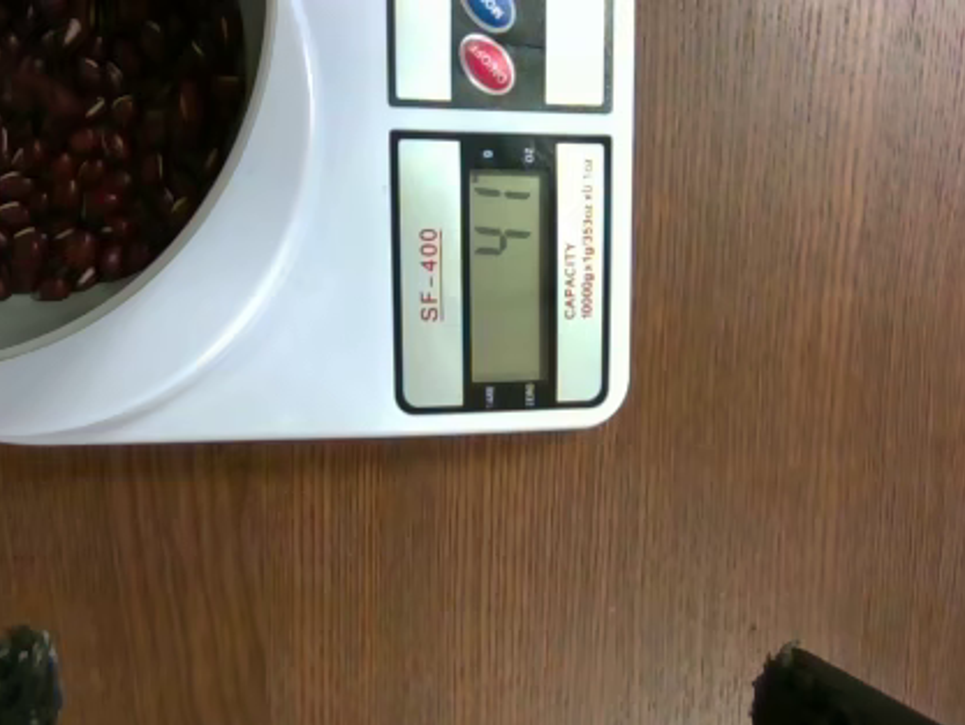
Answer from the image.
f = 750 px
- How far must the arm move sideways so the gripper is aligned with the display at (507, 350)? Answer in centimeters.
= 2.3 to the right
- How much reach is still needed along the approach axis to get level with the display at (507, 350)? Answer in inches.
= 4.3
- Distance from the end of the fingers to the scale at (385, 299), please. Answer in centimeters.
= 11.0
